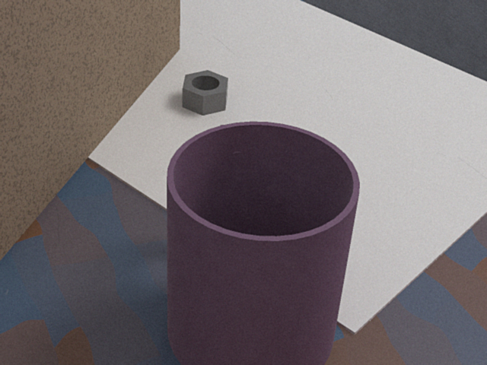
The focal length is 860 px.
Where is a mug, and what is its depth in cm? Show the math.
Pixel: (253, 275)
Opposite edges: (167, 243), (350, 243)
Apparent size = 350 - 167 = 183 px
Real size ≈ 8.7 cm
Depth = focal length * real size / apparent size = 860 * 8.7 / 183 = 40.9 cm
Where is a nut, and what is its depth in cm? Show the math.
Pixel: (205, 92)
Opposite edges: (183, 92), (227, 92)
Apparent size = 227 - 183 = 44 px
Real size ≈ 3.2 cm
Depth = focal length * real size / apparent size = 860 * 3.2 / 44 = 62.5 cm
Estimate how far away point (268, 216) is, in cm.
47.5
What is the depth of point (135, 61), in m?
0.620
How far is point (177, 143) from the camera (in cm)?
60.1
